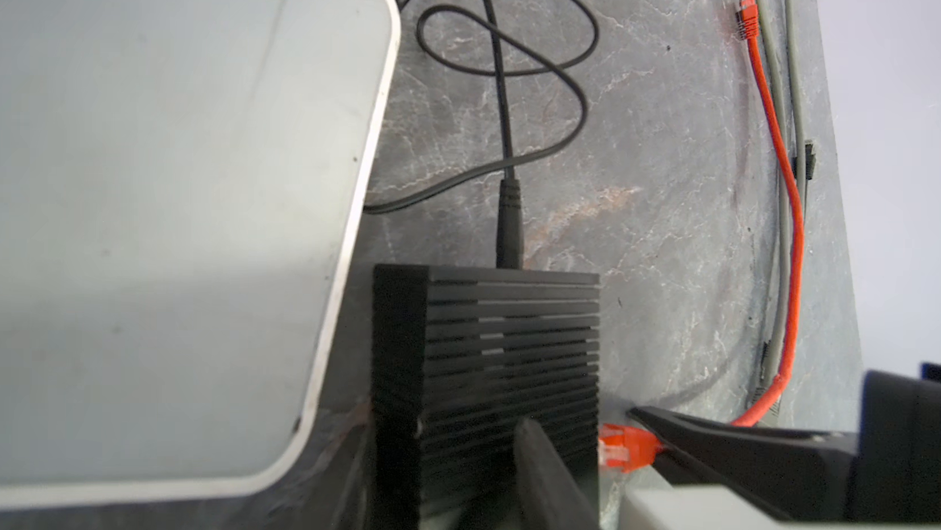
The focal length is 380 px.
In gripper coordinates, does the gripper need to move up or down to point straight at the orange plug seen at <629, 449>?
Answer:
Down.
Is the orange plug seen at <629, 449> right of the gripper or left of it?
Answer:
Right.
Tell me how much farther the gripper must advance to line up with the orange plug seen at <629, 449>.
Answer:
1.2 inches.
